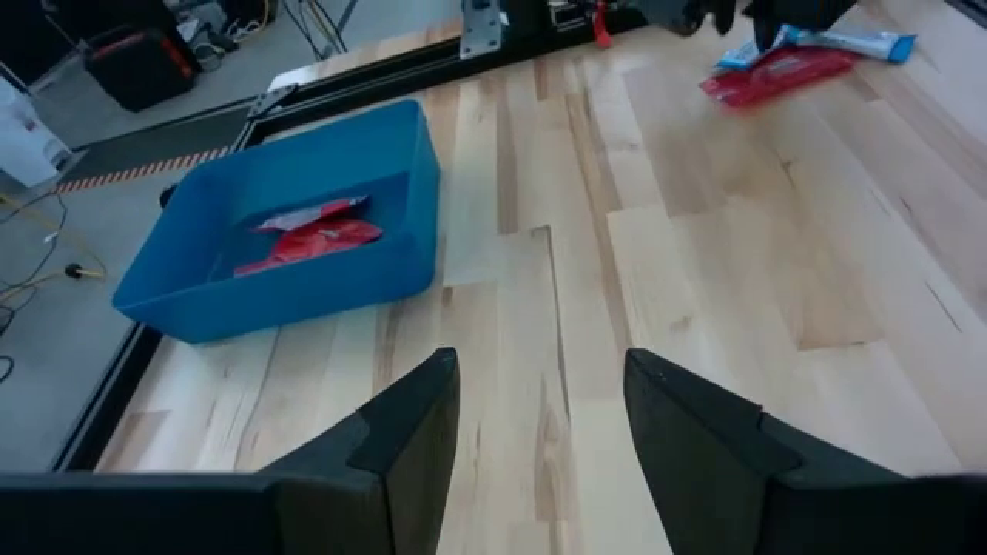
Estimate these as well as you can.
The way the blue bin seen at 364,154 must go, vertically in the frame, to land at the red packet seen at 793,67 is up.
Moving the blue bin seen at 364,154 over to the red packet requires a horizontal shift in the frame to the right.
